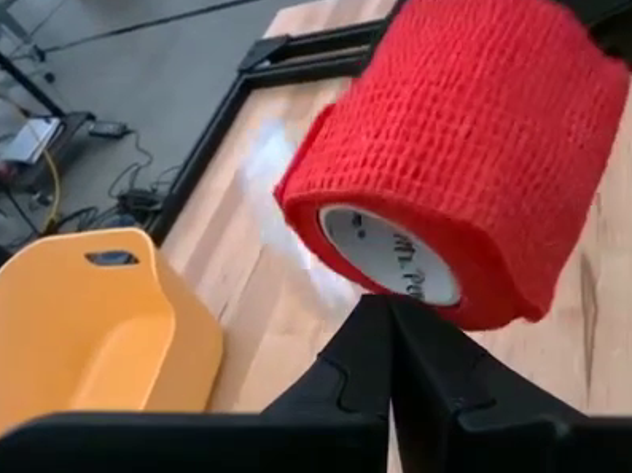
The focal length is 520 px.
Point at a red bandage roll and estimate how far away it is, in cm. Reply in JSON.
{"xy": [436, 187], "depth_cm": 8.2}
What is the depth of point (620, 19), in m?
0.121
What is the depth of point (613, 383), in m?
0.304
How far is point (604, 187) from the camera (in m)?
0.385
